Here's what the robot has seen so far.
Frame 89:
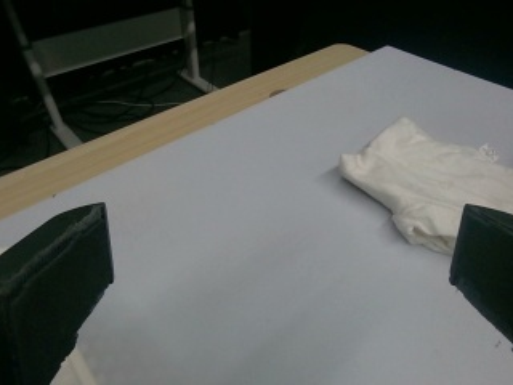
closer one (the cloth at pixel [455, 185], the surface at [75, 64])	the cloth at pixel [455, 185]
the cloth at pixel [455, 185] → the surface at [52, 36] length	158.0 cm
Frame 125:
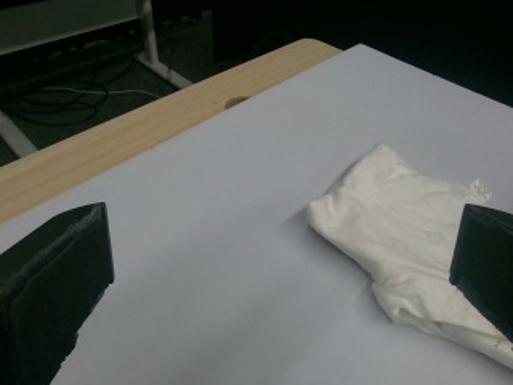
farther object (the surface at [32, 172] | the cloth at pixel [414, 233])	the surface at [32, 172]
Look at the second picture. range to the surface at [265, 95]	43.7 cm
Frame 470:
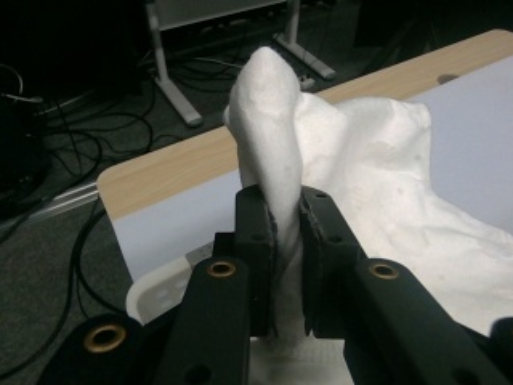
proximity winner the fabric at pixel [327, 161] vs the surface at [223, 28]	the fabric at pixel [327, 161]
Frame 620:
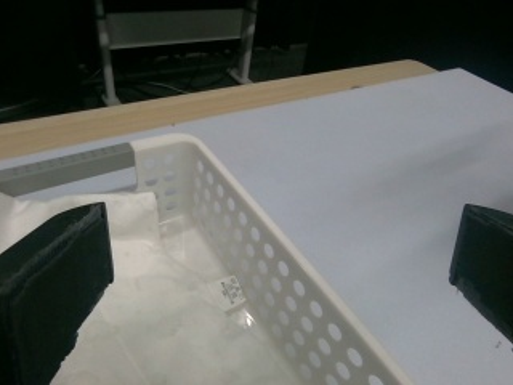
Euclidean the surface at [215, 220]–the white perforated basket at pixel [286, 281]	7.8 cm
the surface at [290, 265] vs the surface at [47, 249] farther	the surface at [290, 265]
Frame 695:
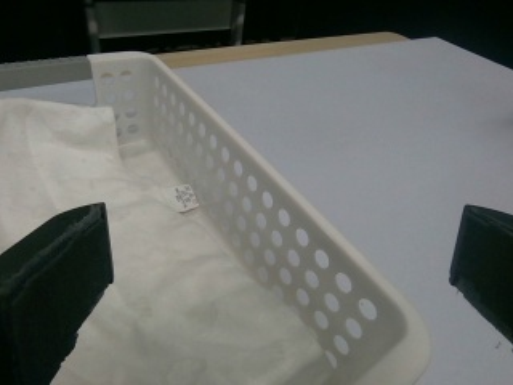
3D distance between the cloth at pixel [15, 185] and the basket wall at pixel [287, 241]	15.9 cm
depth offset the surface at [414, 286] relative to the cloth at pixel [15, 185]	3.4 cm
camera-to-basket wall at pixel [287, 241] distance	17.5 cm
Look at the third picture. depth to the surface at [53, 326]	95.2 cm
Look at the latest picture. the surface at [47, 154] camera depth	22.6 cm
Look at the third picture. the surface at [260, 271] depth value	7.8 cm
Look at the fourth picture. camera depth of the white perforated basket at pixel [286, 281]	19.6 cm
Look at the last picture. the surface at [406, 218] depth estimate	28.0 cm
